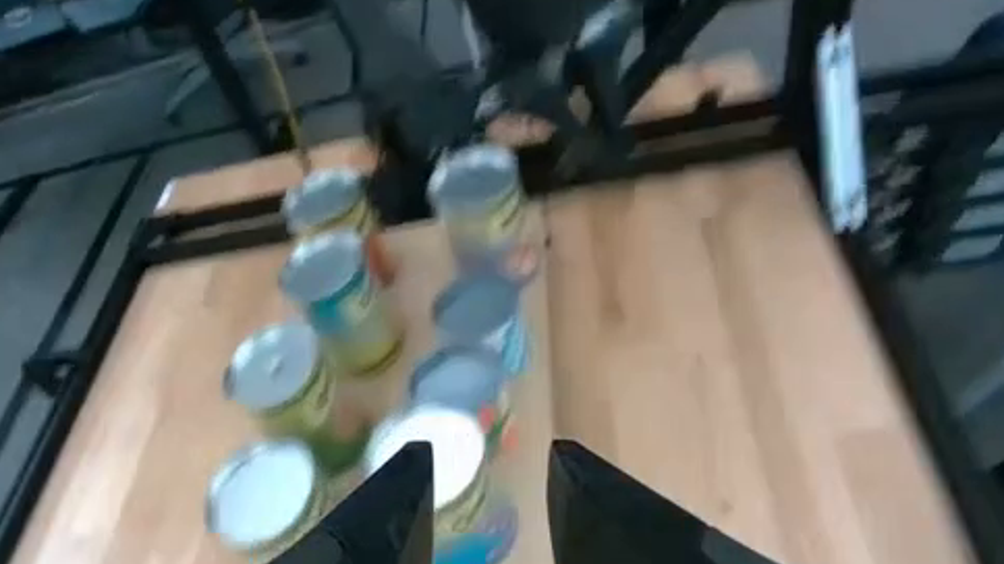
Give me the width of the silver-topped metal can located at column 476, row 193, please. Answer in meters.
about 0.063m
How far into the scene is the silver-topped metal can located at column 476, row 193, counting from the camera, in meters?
about 0.490m
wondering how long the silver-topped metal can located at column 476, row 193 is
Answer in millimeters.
about 103mm
